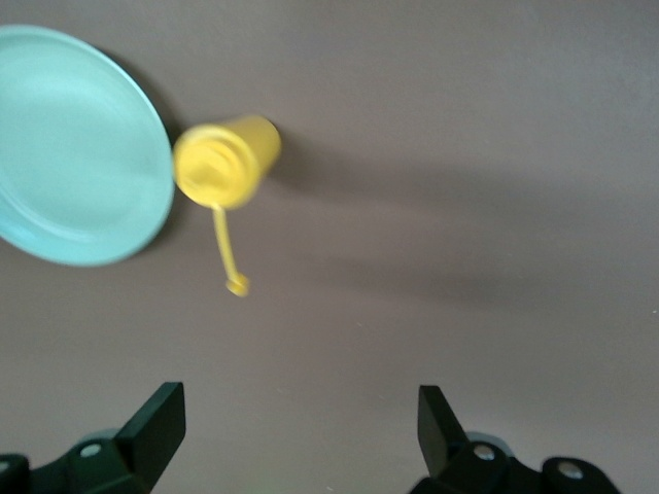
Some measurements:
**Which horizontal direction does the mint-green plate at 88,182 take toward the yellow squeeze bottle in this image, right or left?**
right

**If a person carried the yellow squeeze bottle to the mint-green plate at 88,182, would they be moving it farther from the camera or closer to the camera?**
farther

